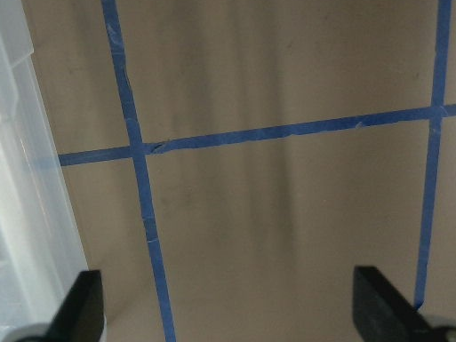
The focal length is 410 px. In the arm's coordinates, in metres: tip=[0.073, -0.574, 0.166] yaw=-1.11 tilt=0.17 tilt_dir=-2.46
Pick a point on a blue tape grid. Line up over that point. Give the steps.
Blue tape grid: pixel (138, 155)
Going straight down, the gripper lands at: (200, 142)
Gap right in the picture ≈ -0.049 m
Gap up in the picture ≈ -0.009 m
Picture right, in the arm's axes = (cos(yaw), sin(yaw)) = (cos(-1.11), sin(-1.11)) = (0.445, -0.896)
Picture up, in the arm's axes = (-sin(yaw), cos(yaw)) = (0.896, 0.445)
Move = gap right × picture right + gap up × picture up = -0.049 × (0.445, -0.896) + (-0.009) × (0.896, 0.445) = (-0.030, 0.040) m
Target = tip + move = (0.073, -0.574) + (-0.030, 0.040) = (0.043, -0.534) m
Length of the move = √((-0.030)² + 0.040²) = 0.050 m
Already lined up (within 0.02 m)? 0.050 ≥ 0.02, so no
